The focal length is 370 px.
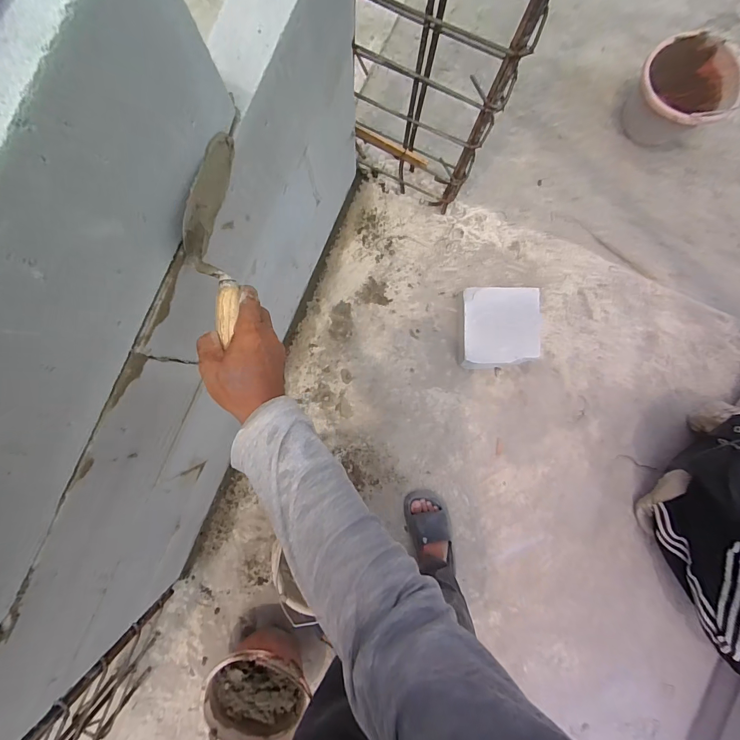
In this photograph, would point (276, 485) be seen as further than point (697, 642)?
No

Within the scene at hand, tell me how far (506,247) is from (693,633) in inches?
45.38

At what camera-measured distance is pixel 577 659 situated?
102.1 centimetres

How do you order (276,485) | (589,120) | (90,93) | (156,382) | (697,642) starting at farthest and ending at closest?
1. (589,120)
2. (697,642)
3. (156,382)
4. (276,485)
5. (90,93)

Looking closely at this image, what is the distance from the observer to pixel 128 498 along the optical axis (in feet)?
1.746

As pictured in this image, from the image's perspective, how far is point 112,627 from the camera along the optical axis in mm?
704

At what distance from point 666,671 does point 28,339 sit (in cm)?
153.0

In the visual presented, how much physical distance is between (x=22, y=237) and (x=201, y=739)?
140.4cm

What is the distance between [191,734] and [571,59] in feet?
7.541

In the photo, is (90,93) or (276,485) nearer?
(90,93)

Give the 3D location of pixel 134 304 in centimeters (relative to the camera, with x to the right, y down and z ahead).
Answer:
(-23.8, -6.7, 37.9)

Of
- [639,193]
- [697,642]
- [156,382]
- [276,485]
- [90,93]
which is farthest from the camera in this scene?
[639,193]

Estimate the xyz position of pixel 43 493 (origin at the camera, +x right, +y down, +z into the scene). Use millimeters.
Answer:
(-319, 120, 365)

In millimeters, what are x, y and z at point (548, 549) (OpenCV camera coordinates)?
(491, 492, 1027)

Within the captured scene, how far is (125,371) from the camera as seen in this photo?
409 mm

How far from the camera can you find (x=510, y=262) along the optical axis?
108.9cm

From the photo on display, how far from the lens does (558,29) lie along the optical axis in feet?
3.946

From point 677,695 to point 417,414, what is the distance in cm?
102.1

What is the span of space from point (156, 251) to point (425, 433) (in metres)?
0.825

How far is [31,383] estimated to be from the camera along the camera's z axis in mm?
299

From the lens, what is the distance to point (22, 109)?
0.704 ft

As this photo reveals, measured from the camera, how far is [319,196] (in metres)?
0.807

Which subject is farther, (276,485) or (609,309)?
(609,309)
